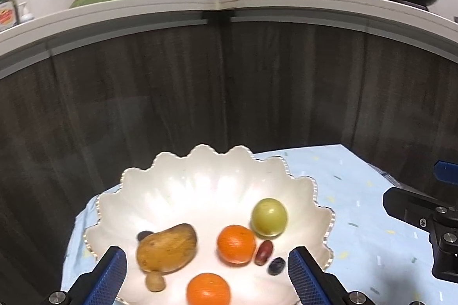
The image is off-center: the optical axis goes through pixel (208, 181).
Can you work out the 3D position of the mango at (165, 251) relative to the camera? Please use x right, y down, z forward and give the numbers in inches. (-1.7, 2.8, 9.9)
